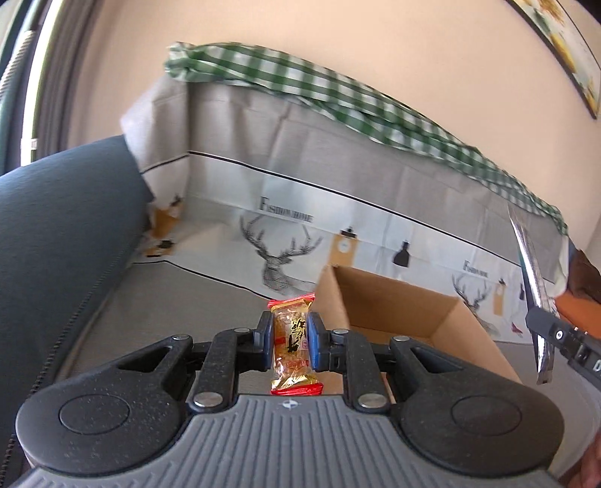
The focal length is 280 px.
**Question:** the depth at the small candy at column 292, row 347?
**Answer:** 5.3 in

**Question:** the depth at pixel column 140, row 223?
**Answer:** 17.4 in

**Question:** the depth at the dark blue woven cushion at column 56, row 233?
**Answer:** 8.1 in

**Question:** the depth at the grey-and-white cover at column 338, row 210?
**Answer:** 24.7 in

**Question:** the depth at pixel column 241, row 89?
**Answer:** 20.2 in

**Question:** the depth at the open cardboard box at column 394, row 300?
**Answer:** 16.9 in

**Question:** Q: distance between the grey-and-white cover at column 338, row 210 and the dark blue woven cushion at column 56, row 233?
**Answer:** 21.6 in

